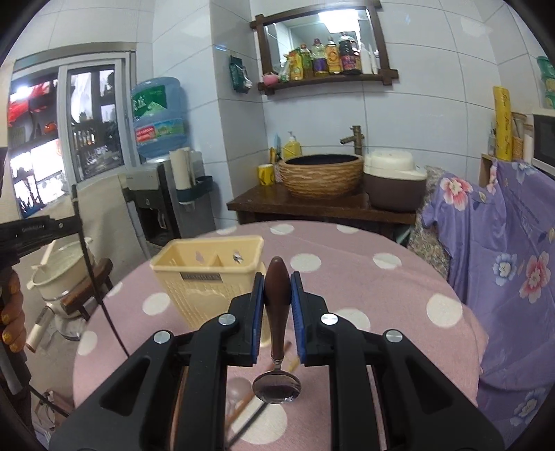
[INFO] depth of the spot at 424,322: 10.3in
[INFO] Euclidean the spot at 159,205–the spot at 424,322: 39.9in
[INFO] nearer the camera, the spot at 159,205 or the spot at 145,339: The spot at 145,339
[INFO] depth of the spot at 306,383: 8.7in
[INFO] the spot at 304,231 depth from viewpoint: 24.3in
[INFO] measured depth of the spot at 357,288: 14.7in
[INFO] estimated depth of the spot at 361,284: 15.0in
